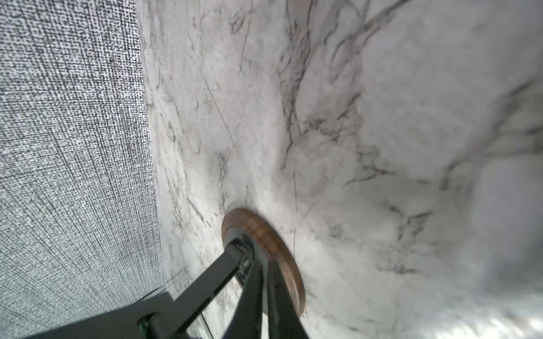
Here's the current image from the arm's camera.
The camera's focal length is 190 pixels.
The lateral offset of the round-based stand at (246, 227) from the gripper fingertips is 1.2 centimeters to the left.
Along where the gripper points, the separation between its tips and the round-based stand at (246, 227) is 4.4 centimeters.
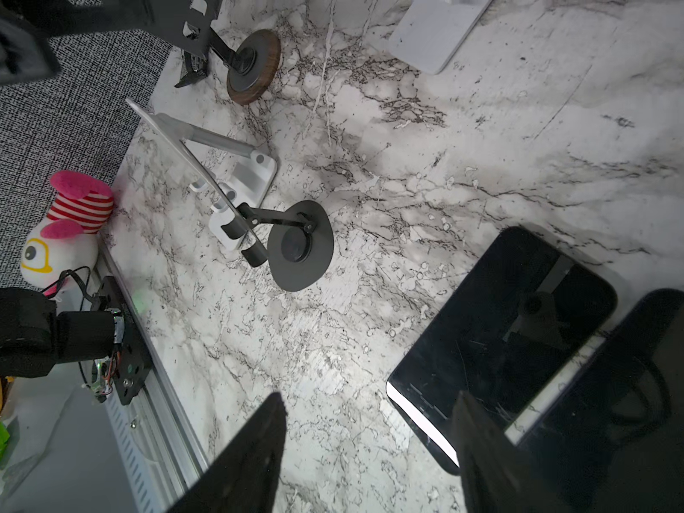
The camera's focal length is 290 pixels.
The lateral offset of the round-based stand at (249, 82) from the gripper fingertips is 14.2 centimeters to the left.
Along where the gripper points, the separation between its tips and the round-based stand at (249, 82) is 34.5 centimeters.
